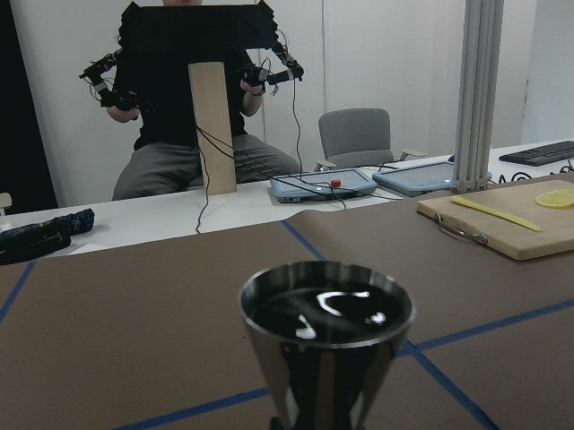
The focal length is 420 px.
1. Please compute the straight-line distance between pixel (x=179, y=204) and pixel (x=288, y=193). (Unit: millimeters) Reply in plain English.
Measured point to point, pixel (x=179, y=204) and pixel (x=288, y=193) are 329 millimetres apart.
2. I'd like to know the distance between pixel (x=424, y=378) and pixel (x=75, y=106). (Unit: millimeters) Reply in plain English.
Pixel (x=424, y=378) and pixel (x=75, y=106) sit about 2350 millimetres from each other.
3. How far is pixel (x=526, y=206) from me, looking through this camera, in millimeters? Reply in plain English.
Pixel (x=526, y=206) is at a depth of 691 millimetres.
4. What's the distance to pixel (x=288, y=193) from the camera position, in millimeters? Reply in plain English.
The image puts pixel (x=288, y=193) at a depth of 1186 millimetres.
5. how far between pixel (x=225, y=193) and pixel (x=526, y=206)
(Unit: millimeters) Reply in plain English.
The vector from pixel (x=225, y=193) to pixel (x=526, y=206) has a length of 866 millimetres.
